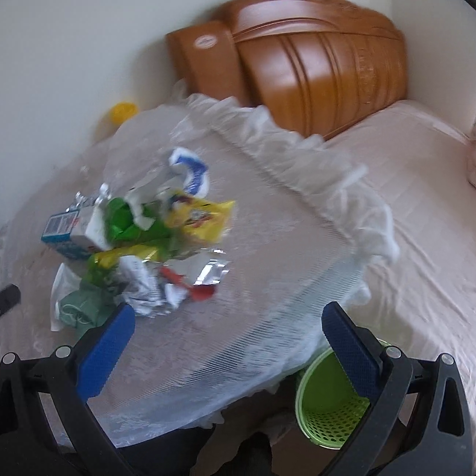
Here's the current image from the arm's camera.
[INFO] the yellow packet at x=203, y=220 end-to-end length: 2.5 inches
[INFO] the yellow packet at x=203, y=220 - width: 1.7 inches
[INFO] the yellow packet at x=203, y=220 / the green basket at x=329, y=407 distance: 26.0 inches
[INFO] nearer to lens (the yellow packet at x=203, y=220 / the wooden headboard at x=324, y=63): The yellow packet
